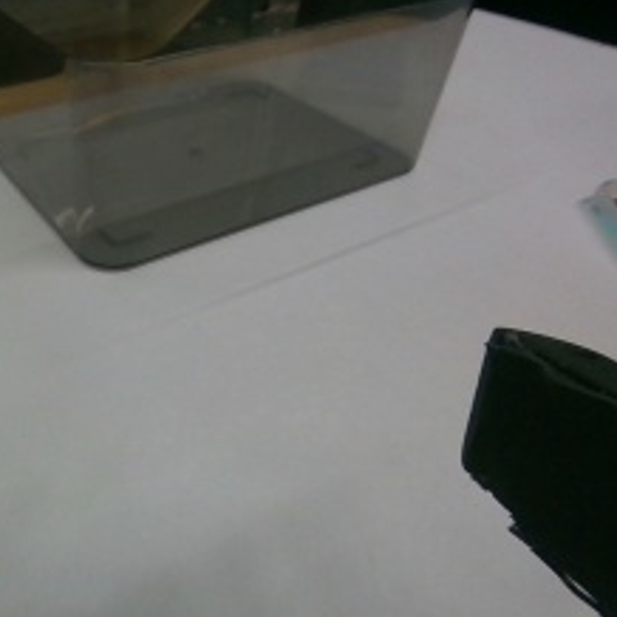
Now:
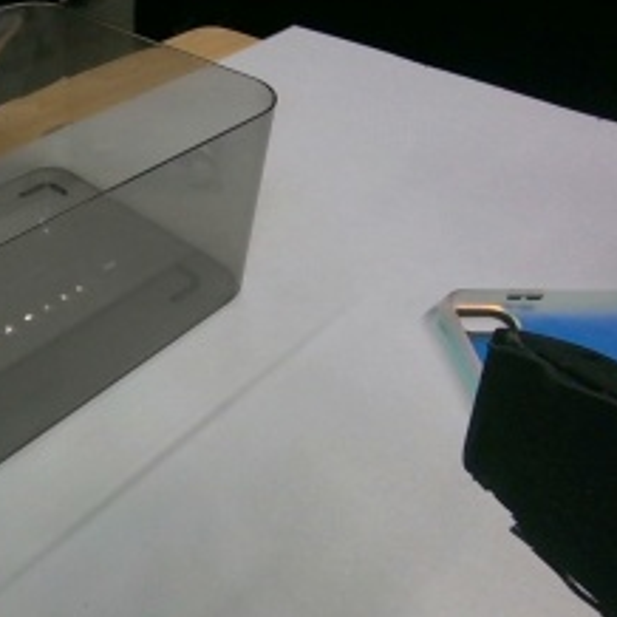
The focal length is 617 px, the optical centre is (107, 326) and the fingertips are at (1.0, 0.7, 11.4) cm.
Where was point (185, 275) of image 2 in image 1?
[367, 154]
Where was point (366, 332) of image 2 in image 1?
[524, 205]
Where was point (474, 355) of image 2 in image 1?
out of view
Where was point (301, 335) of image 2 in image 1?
[464, 200]
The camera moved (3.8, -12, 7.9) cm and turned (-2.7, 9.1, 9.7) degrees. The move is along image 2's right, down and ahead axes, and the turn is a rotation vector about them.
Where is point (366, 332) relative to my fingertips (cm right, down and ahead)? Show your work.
Match in image 1: (524, 205)
Lens distortion: small
Corrected for the turn = (524, 205) rotated by (2.7, -9.1, -9.7) degrees = (373, 130)
Shift in y = 130 - 332 = -202 px
Pixels from centre = 130 - 326 = -196 px
Depth = (focal length * move down - pixels from centre * move ahead) / shift = (617 * (-12) - (-196) * 7.9) / (-202) = (-7404 - (-1548.4)) / (-202) = -5855.6 / (-202) = 29.0 cm
Right of the camera = (x - centre x) * depth / focal length = (366 - 107) * 29.0 / 617 = 12.2 cm
Down from the camera = (y - centre y) * depth / focal length = (332 - 326) * 29.0 / 617 = 0.3 cm
Offset = (right, down, depth) - fingertips = (12.2, 0.3, 29.0) - (1.0, 0.7, 11.4) = (11.2, -0.4, 17.6) cm
Is that point where the fingertips would close? no
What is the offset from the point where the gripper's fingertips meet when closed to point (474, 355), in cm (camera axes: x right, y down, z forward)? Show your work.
Match in image 1: out of view, so can't triangulate
Depth by eye: about 27.2 cm
Right of the camera = (x - centre x) * depth / focal length = (474 - 107) * 27.2 / 617 = 16.2 cm
Down from the camera = (y - centre y) * depth / focal length = (355 - 326) * 27.2 / 617 = 1.3 cm
Offset = (right, down, depth) - fingertips = (16.2, 1.3, 27.2) - (1.0, 0.7, 11.4) = (15.2, 0.6, 15.8) cm
Is that point where the fingertips would close? no
